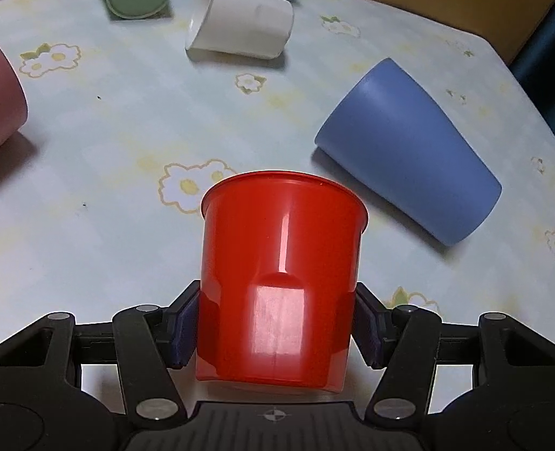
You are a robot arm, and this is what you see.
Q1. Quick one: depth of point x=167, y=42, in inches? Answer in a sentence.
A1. Point x=167, y=42 appears at a camera distance of 10.2 inches.

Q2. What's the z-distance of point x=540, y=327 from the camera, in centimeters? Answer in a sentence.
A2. The range from the camera to point x=540, y=327 is 22.0 centimeters.

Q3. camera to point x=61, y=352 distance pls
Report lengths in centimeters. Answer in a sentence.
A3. Relative to the camera, point x=61, y=352 sits at a depth of 7.7 centimeters.

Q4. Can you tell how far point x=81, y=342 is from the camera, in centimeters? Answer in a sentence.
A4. In camera coordinates, point x=81, y=342 has a depth of 9.2 centimeters.

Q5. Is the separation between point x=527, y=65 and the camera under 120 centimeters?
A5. Yep.

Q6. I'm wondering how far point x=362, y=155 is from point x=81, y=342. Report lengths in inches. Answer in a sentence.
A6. Taking depth into account, point x=81, y=342 and point x=362, y=155 are 6.4 inches apart.

